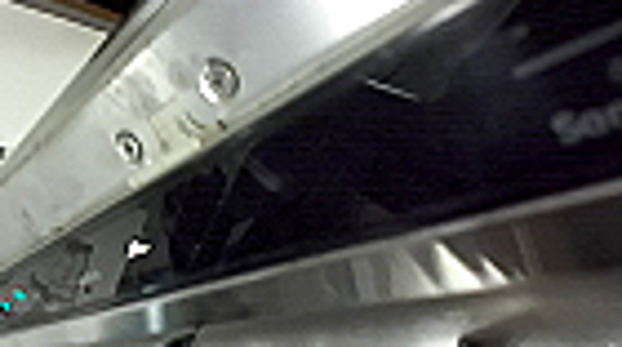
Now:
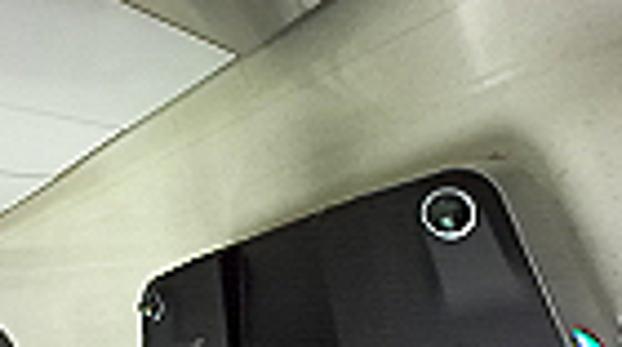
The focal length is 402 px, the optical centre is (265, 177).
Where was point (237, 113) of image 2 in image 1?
hidden
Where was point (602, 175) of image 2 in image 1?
out of view
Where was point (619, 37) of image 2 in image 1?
out of view
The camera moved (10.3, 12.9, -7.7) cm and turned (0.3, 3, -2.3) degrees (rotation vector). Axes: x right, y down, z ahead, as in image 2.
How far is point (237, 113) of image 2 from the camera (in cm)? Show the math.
In image 1: hidden, so can't triangulate
Estimated depth ≈ 101.9 cm
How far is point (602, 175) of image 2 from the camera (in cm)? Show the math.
In image 1: out of view, so can't triangulate
Estimated depth ≈ 57.3 cm
